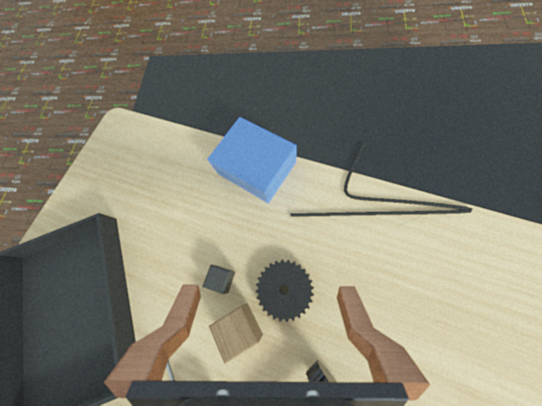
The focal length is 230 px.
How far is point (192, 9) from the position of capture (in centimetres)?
130.3

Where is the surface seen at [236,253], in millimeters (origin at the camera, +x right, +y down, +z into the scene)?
(-35, 51, 233)

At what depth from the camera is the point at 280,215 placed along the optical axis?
0.240 metres

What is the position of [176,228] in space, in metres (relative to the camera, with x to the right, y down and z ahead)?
(-0.102, 0.028, 0.248)

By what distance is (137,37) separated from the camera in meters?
1.278

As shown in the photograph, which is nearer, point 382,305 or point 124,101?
point 382,305

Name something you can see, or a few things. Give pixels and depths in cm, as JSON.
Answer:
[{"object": "tray", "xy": [63, 315], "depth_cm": 22.8}, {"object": "block", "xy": [254, 159], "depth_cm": 22.3}, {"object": "gear", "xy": [279, 300], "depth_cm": 20.4}, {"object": "cube", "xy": [235, 332], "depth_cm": 18.3}]

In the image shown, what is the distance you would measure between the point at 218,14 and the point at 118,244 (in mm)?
1495

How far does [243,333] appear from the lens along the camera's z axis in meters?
0.182

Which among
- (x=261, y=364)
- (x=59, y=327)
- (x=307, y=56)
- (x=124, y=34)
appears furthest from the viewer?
(x=124, y=34)

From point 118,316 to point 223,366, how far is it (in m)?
0.105

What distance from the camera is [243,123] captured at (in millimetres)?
237

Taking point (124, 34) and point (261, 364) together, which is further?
point (124, 34)

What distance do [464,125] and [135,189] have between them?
37.6cm

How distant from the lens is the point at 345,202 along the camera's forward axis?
23.8 cm

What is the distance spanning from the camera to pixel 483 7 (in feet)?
3.581

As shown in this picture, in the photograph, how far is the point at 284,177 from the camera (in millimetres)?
247

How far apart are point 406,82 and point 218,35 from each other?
127.6cm
